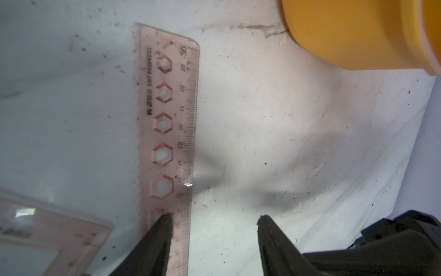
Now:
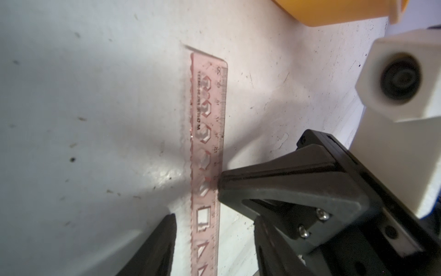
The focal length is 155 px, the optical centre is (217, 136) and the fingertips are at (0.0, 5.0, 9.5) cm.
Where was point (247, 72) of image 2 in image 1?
[290, 111]
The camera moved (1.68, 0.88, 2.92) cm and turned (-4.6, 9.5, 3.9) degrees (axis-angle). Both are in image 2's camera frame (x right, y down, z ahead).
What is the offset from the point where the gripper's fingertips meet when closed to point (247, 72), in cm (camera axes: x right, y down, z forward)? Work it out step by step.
Match in image 1: (290, 111)
Lens distortion: small
Corrected for the turn = (290, 111) rotated by (4.6, -9.5, -3.9) degrees = (259, 96)
Shift in y = 96 - 72 = 24 px
Pixels from centre = 96 - 136 = -40 px
Depth = (focal length * move down - pixels from centre * move ahead) / shift = (155 * 0.88 - (-40) * 2.92) / 24 = (136.4 - (-116.8)) / 24 = 253.2 / 24 = 10.5 cm
Right of the camera ≈ 2.1 cm
Down from the camera ≈ -4.1 cm
Offset = (right, down, depth) - fingertips = (2.1, -4.1, 10.5) - (0.0, 5.0, 9.5) = (2.1, -9.1, 1.0) cm
Is that point where the fingertips would close? no
